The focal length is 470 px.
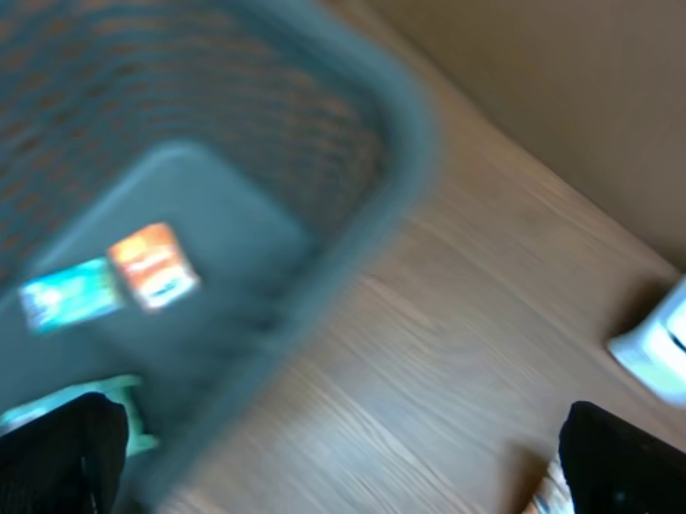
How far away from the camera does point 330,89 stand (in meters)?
0.297

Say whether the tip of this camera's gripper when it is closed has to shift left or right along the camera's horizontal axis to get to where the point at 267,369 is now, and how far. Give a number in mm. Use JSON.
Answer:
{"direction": "left", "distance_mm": 33}

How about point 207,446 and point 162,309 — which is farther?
point 162,309

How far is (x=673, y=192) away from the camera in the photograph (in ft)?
1.679

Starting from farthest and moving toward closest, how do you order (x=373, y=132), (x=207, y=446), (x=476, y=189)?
(x=476, y=189)
(x=373, y=132)
(x=207, y=446)

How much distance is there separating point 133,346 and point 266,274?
0.146m

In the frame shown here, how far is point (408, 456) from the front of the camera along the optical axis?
478mm

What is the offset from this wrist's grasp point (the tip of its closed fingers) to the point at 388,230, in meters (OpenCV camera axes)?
(0.025, -0.048, 0.145)

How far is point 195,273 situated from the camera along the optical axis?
475 millimetres

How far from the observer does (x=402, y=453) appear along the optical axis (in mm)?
478

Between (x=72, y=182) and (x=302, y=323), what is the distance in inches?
13.13

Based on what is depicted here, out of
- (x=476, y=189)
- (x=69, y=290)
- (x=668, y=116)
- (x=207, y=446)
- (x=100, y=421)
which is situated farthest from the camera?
(x=476, y=189)

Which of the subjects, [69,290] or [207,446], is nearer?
[207,446]

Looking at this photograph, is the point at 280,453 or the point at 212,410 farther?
the point at 280,453

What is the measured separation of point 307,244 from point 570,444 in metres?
0.410

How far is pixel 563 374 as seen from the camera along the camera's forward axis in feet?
1.712

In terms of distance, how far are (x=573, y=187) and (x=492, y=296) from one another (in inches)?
7.56

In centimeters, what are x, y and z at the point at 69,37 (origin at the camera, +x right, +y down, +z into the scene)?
(-20.2, -16.2, 33.7)

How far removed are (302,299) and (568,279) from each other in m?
0.440

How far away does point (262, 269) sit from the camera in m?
0.484

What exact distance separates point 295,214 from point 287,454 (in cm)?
24.4

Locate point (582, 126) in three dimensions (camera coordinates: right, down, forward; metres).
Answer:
(0.277, -0.151, 0.537)

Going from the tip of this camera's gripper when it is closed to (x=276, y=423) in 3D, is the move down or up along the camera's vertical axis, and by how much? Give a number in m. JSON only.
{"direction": "down", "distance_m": 0.136}

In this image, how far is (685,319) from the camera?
0.477m

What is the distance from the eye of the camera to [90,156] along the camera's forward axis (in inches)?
16.93

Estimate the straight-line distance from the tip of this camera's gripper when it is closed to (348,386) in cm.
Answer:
40.9

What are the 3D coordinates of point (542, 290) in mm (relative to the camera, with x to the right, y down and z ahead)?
(234, 40, 548)
